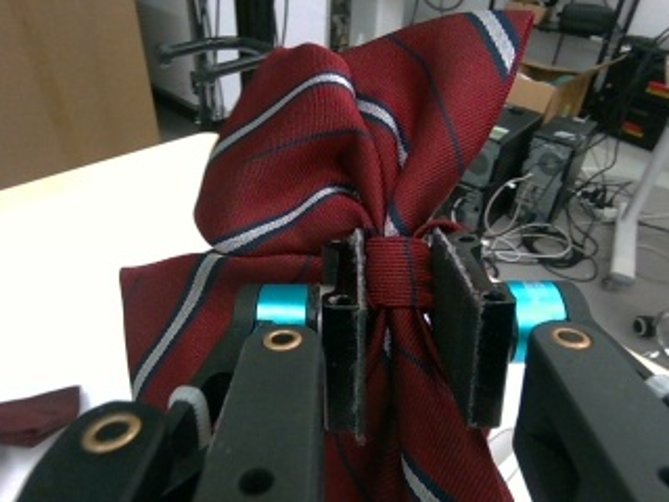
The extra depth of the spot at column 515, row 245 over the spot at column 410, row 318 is 1.47 m.
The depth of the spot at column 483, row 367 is 0.08 m.
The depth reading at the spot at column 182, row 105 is 2.19 m.
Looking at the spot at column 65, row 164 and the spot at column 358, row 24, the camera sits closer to the spot at column 65, row 164.
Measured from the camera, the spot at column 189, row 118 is 2.20 m away.
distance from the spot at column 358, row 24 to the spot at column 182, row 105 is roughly 1.37 m
